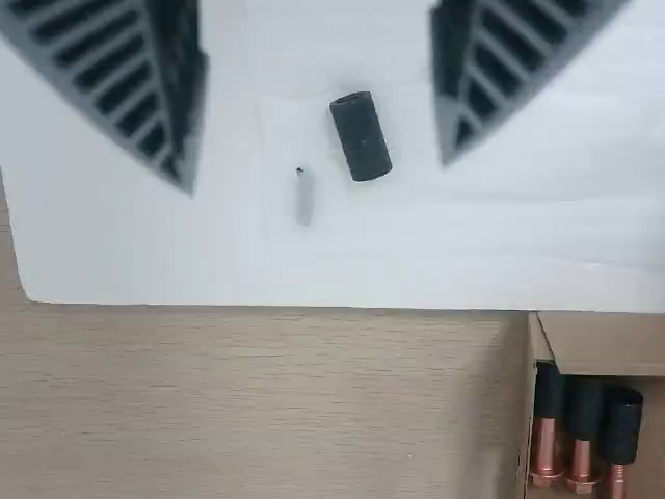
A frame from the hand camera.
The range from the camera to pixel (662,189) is 0.189 m.
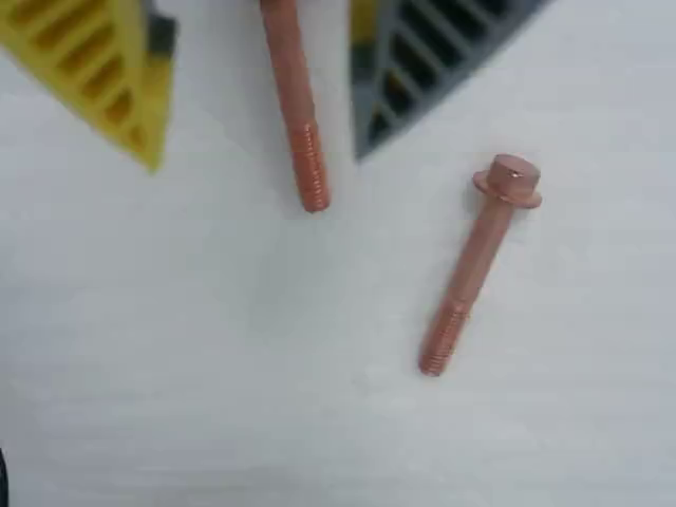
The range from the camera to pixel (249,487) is 0.232 m.
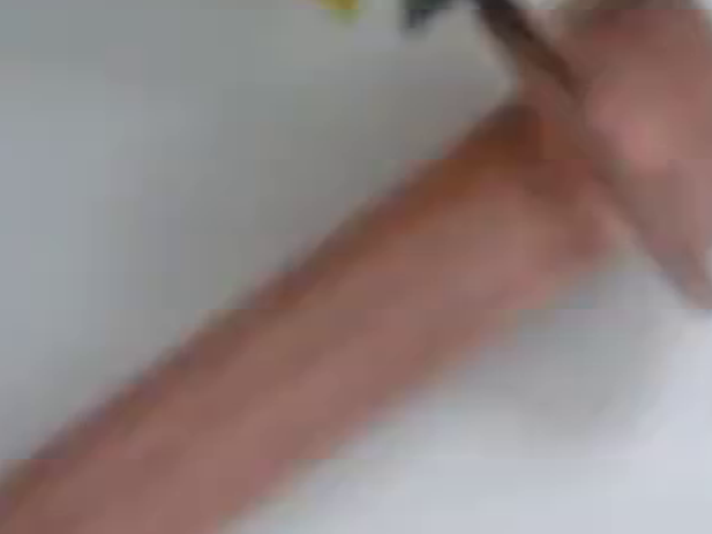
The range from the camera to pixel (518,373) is 0.147 m.
